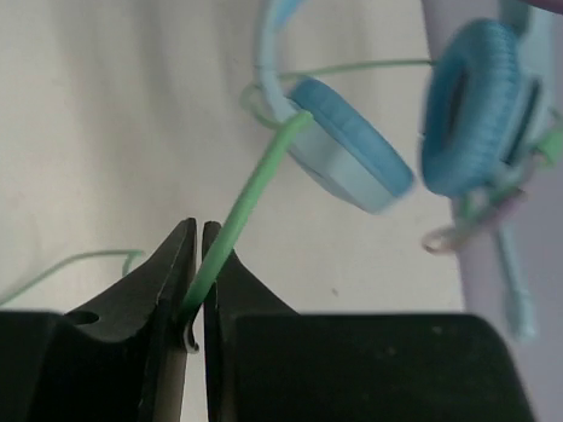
Question: If the image were cropped to keep only x < width / 2, would the padded blue ear cup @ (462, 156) be cut out?
Answer: yes

Question: A puck slides from the headphones horizontally toward the left border of the image. Will it go over the image's central vertical line?
Answer: yes

